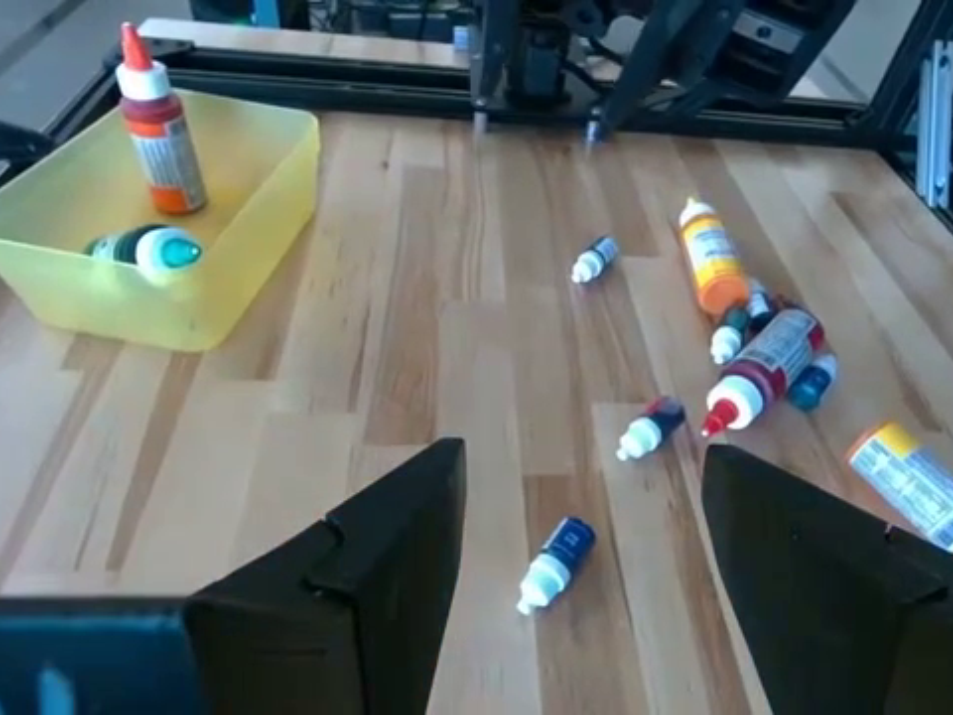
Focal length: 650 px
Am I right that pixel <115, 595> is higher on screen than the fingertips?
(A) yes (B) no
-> B
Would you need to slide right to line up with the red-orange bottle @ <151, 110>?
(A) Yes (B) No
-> B
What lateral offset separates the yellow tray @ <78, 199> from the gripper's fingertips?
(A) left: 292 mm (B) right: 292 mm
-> A
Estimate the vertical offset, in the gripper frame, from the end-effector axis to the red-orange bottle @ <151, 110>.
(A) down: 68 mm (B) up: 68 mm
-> B
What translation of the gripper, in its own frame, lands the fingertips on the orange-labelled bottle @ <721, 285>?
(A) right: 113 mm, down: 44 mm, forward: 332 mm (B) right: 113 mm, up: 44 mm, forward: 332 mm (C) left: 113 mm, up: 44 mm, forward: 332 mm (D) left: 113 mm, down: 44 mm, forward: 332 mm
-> A
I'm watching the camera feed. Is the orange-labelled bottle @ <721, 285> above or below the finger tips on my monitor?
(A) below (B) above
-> B
